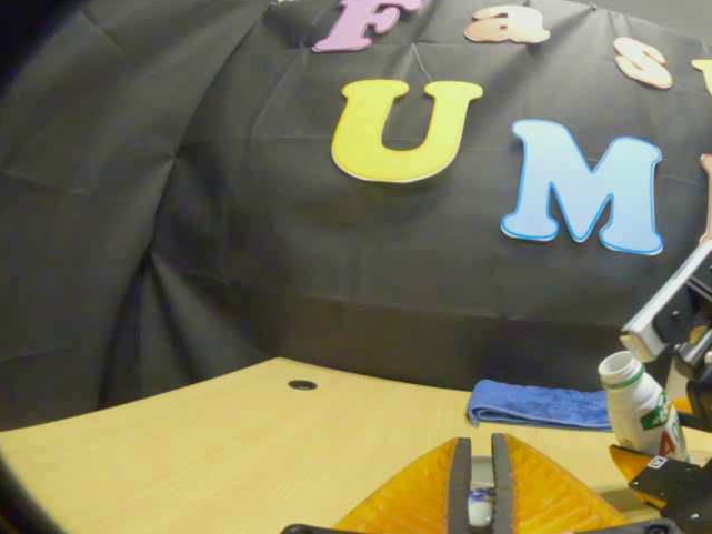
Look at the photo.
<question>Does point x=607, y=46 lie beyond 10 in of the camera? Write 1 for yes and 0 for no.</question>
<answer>1</answer>
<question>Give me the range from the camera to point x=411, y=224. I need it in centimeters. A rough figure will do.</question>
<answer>roughly 74 cm</answer>
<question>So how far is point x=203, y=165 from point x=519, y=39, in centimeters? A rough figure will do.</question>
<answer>roughly 97 cm</answer>
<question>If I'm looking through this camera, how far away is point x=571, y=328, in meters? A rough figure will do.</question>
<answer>roughly 0.62 m</answer>
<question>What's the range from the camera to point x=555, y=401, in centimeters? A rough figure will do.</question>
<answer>roughly 54 cm</answer>
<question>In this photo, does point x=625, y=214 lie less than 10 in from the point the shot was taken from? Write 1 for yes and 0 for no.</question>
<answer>0</answer>
